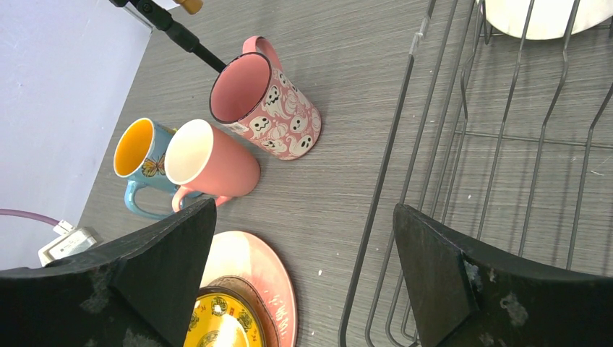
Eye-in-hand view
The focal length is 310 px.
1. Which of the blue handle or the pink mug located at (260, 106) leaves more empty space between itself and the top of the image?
the blue handle
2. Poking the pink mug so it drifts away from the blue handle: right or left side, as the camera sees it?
left
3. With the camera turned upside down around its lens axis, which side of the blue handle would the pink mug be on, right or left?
left
